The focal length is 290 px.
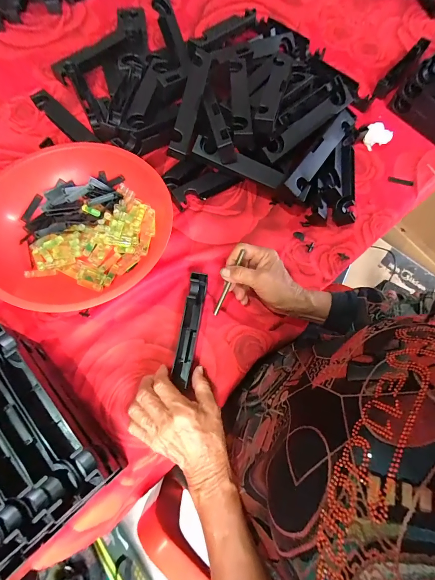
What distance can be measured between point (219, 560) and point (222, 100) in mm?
629

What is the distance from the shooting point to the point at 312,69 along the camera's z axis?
0.577m

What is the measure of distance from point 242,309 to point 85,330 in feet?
0.726

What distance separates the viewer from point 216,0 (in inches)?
26.73

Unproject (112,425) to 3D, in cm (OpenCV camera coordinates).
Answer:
(-12.8, 16.5, 35.7)

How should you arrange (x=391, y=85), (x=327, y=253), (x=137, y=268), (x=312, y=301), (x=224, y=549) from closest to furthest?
(x=224, y=549), (x=312, y=301), (x=137, y=268), (x=327, y=253), (x=391, y=85)

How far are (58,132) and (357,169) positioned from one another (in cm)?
54.5

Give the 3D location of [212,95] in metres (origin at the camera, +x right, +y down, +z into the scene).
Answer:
(-0.008, -0.327, 0.490)

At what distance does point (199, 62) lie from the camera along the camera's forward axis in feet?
1.653

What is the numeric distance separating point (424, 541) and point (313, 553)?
71 millimetres

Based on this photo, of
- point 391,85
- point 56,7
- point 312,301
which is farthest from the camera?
point 56,7

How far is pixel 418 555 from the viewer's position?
5.40 inches

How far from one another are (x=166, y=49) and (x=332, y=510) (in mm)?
702

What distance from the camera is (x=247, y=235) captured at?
1.539 ft

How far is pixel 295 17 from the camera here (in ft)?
2.319

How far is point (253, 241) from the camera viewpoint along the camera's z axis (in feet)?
1.537

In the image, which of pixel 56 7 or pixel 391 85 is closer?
pixel 391 85

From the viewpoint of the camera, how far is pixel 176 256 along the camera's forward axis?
0.436m

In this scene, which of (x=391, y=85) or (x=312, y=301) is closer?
(x=312, y=301)

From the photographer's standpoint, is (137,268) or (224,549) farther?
(137,268)

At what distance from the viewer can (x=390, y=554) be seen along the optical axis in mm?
145

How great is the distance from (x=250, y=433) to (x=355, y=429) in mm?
164

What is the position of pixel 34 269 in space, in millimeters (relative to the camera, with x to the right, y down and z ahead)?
(-255, -28, 407)
